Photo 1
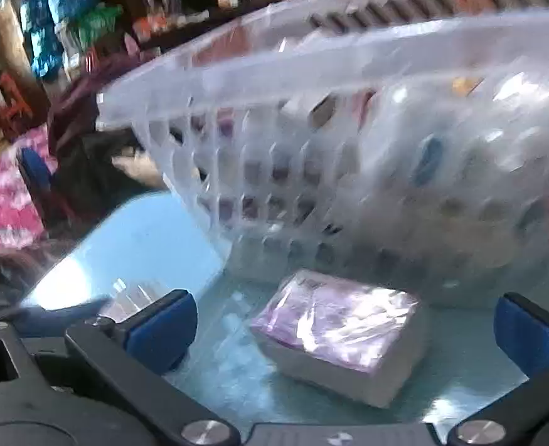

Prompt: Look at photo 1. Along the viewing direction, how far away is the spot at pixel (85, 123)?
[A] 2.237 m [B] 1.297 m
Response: [B] 1.297 m

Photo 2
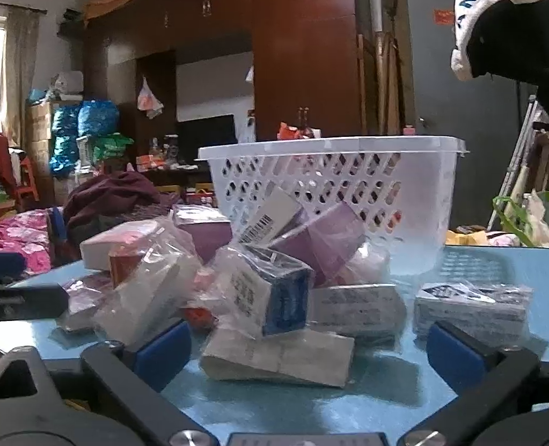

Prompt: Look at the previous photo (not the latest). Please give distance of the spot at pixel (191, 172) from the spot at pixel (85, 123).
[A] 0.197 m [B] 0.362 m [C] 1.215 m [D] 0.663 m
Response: [C] 1.215 m

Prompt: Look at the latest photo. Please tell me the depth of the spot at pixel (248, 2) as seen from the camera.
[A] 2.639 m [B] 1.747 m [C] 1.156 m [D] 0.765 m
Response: [A] 2.639 m

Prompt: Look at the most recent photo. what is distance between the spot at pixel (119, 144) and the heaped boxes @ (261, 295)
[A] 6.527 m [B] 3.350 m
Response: [B] 3.350 m

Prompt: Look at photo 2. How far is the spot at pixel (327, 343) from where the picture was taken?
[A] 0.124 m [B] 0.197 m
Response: [B] 0.197 m

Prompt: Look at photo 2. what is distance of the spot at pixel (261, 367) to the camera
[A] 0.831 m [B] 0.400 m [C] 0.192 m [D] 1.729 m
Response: [C] 0.192 m

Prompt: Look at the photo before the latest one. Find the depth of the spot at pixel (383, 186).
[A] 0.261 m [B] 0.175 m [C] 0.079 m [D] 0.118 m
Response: [B] 0.175 m

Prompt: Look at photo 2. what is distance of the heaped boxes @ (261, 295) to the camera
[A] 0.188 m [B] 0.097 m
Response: [A] 0.188 m

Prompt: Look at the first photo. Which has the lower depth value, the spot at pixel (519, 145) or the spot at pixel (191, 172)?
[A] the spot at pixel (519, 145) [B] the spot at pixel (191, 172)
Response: [A] the spot at pixel (519, 145)

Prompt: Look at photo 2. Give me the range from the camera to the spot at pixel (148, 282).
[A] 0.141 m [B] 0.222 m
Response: [B] 0.222 m

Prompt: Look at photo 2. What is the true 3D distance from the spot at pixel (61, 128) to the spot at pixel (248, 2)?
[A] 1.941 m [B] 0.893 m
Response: [A] 1.941 m

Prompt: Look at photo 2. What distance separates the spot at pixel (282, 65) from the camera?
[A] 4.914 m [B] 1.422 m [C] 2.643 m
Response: [C] 2.643 m

